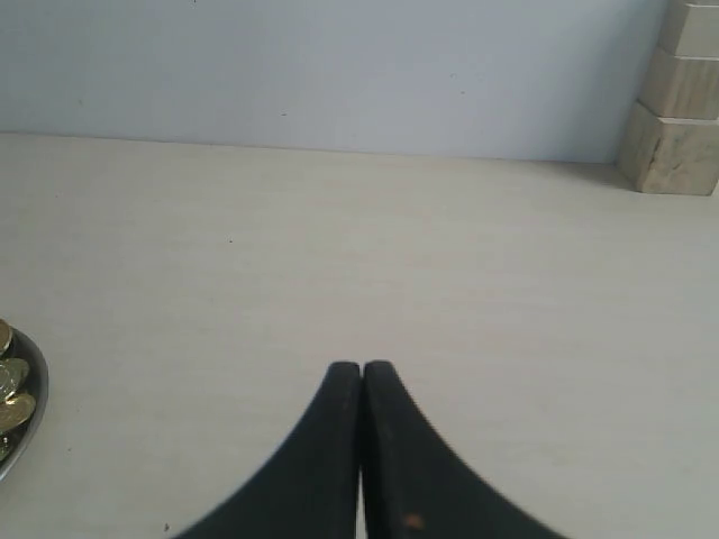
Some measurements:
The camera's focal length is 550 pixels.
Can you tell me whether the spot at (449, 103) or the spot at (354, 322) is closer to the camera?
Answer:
The spot at (354, 322), it seems.
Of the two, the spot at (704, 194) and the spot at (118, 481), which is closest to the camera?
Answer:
The spot at (118, 481) sits closer.
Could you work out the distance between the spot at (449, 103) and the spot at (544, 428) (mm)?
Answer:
Just about 382 mm.
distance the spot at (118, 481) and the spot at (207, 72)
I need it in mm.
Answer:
Close to 444 mm.
